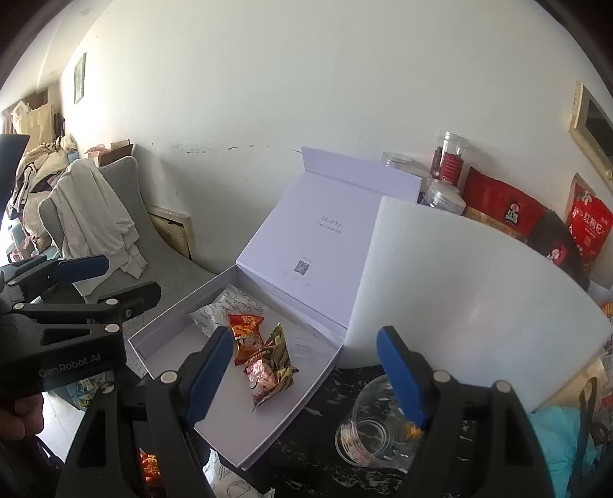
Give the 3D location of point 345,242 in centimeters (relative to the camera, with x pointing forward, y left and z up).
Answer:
(35.4, -6.1, 3.5)

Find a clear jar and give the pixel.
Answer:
[368, 433]

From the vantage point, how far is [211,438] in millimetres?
217

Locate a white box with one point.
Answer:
(307, 387)

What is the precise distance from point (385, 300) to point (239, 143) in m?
0.550

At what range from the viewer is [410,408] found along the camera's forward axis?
2.65 inches

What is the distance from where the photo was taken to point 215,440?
0.216 meters

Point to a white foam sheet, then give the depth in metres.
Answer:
(460, 284), 0.209 metres

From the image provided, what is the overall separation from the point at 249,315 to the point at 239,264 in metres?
0.098

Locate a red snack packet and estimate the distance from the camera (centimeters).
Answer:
(245, 337), 30.5 centimeters

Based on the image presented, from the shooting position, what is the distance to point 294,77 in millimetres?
402

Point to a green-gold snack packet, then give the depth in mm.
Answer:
(272, 368), 260 mm

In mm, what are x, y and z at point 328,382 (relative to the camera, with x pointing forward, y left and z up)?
(301, -33, -164)

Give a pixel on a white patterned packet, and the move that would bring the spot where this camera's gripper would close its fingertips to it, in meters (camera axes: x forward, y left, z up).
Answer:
(215, 310), offset (0.190, 0.130, -0.029)

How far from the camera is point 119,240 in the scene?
2.120 feet

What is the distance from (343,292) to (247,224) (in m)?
0.475

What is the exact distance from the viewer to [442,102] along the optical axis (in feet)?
1.024

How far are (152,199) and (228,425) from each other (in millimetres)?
1003

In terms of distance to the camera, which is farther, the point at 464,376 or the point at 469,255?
the point at 464,376

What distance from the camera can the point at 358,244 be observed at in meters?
0.348

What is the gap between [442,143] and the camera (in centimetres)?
32.9

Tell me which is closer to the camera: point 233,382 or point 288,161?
point 233,382

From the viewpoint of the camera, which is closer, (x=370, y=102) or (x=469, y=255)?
(x=469, y=255)
